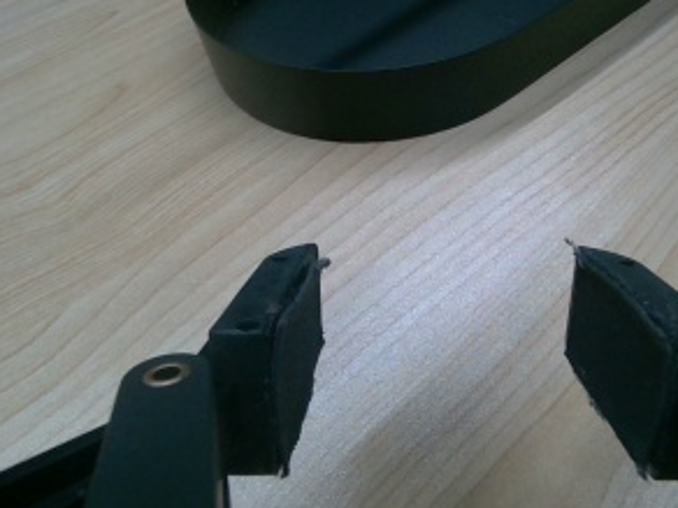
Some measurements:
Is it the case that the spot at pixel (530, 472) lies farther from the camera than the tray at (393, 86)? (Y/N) N
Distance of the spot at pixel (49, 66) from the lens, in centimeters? About 24.6 cm
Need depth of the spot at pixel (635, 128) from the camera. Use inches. About 6.7 in
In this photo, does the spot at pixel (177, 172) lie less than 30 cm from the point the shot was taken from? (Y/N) Y
